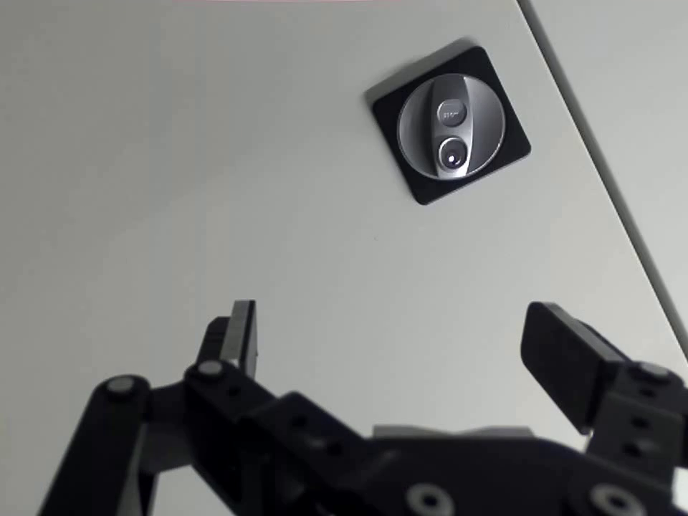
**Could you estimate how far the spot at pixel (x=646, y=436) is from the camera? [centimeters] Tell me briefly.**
Roughly 9.2 cm from the viewpoint.

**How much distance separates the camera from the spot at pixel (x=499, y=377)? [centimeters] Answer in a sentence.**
The spot at pixel (x=499, y=377) sits about 39.2 cm away.

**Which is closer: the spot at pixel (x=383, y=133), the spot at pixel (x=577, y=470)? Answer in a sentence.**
The spot at pixel (x=577, y=470) is nearer.

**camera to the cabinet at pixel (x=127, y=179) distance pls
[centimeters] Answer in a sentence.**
I'd say 38.4 cm.

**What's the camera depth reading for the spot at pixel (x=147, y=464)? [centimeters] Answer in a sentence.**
That's 9.7 cm.

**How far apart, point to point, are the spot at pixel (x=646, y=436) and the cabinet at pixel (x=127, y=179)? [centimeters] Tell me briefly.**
Estimated: 38.3 cm.

